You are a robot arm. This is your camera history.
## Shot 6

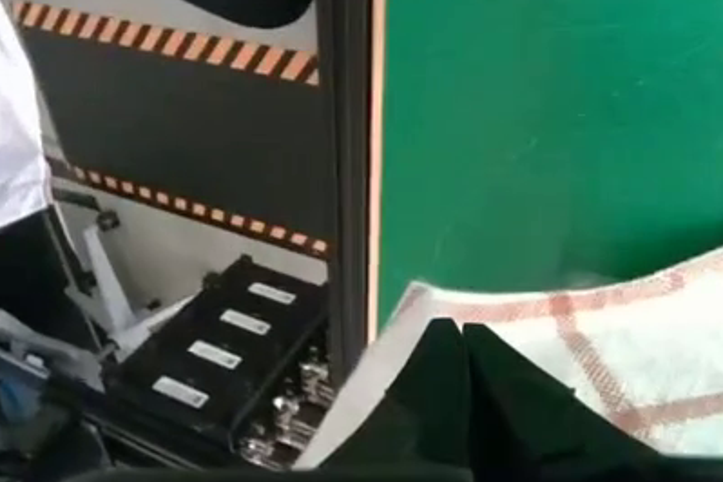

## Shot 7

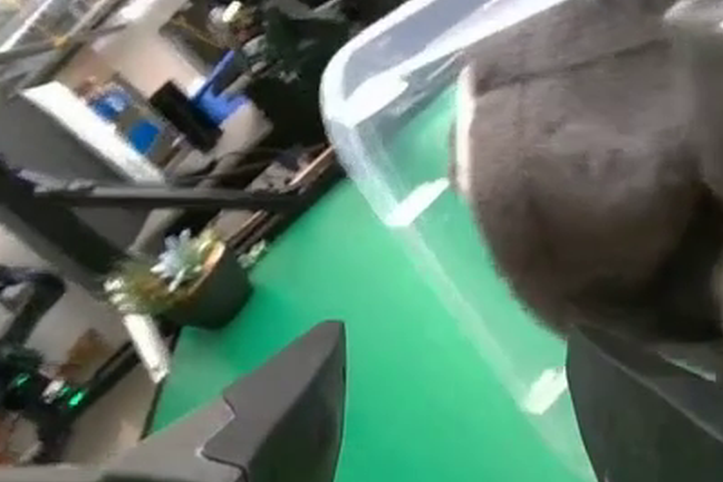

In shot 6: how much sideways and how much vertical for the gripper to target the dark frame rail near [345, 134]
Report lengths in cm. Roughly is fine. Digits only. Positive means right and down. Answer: (-3, -1)
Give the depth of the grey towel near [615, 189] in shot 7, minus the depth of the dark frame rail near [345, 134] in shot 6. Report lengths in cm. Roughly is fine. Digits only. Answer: -11
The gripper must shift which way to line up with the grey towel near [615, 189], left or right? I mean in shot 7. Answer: right
